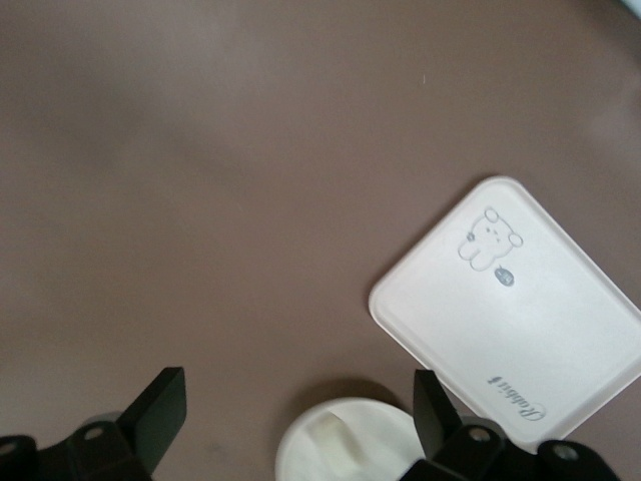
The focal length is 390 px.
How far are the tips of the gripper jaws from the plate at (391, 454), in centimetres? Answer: 40.0
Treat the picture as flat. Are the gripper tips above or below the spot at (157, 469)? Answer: above
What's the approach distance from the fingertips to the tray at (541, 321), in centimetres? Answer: 29.7
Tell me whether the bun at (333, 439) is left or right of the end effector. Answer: right
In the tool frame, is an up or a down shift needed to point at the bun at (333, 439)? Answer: down
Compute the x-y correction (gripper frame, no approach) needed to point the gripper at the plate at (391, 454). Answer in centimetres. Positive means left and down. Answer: -9.6, 23.4
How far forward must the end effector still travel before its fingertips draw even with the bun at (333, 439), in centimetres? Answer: 30.7
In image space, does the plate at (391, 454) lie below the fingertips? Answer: yes
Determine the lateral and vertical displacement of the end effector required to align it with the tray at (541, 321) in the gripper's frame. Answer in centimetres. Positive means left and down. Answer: -27.2, 5.6
